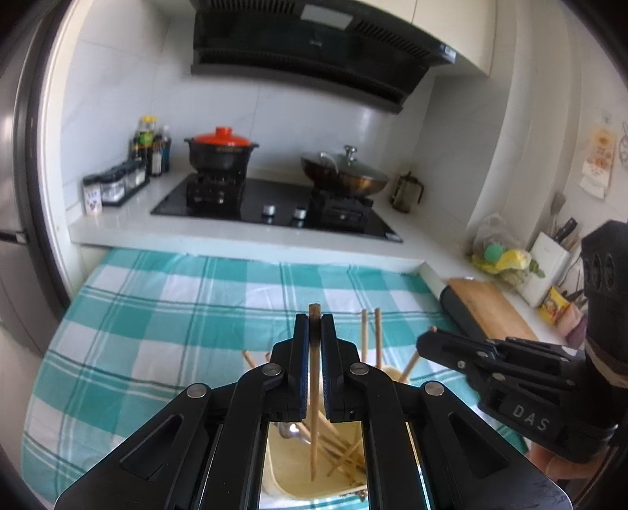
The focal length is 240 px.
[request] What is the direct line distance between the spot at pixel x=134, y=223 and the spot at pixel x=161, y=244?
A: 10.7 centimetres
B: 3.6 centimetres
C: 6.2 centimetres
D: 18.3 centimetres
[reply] A
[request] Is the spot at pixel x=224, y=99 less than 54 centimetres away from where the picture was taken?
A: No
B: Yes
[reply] A
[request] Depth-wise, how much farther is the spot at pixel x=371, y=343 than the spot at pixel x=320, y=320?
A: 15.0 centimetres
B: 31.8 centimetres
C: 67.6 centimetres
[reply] B
